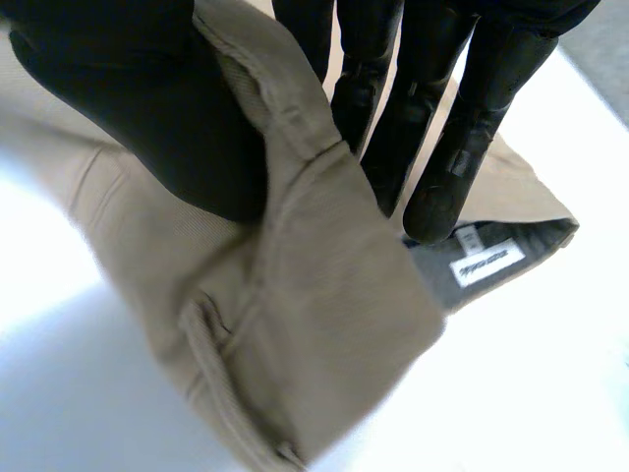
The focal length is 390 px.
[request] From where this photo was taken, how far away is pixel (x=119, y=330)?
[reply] about 15.4 cm
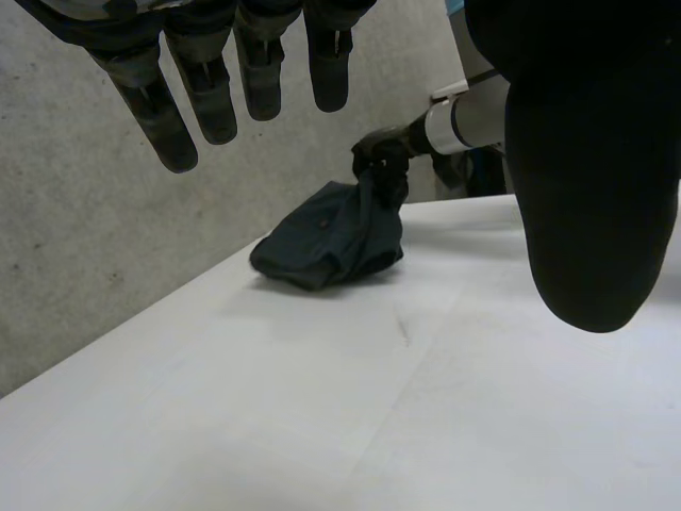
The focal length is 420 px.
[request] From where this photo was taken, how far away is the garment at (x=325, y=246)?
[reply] about 56.7 cm
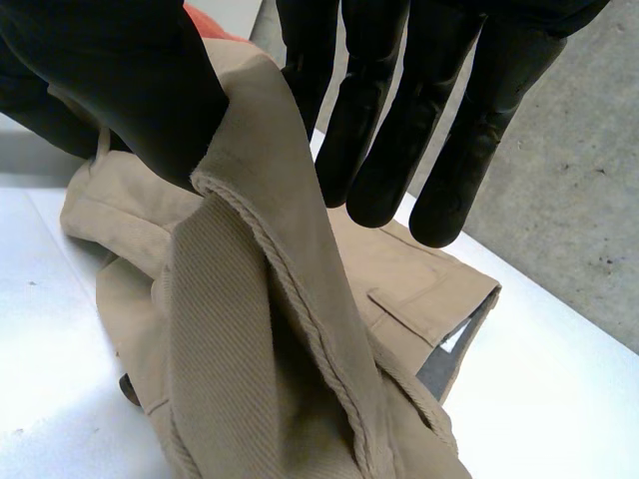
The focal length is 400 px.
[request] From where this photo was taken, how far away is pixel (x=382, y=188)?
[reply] about 12.3 cm
